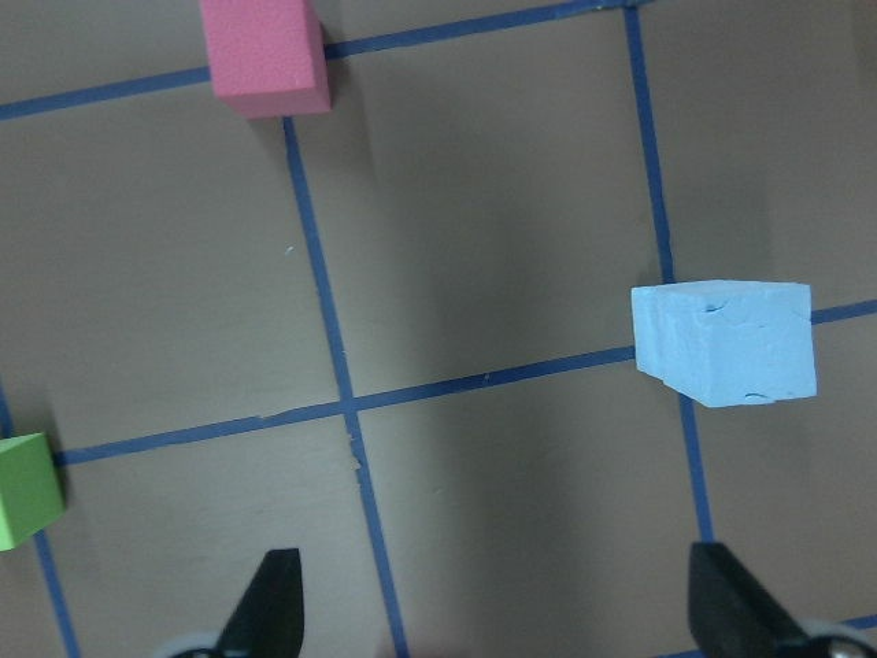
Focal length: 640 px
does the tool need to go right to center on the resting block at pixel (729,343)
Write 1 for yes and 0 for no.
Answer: 1
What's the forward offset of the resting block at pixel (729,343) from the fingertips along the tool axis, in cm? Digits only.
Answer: 18.3
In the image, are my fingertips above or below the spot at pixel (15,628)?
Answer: above
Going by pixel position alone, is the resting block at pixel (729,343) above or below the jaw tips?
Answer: above
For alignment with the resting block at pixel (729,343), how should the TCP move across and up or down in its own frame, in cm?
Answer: right: 13.9, then up: 3.1
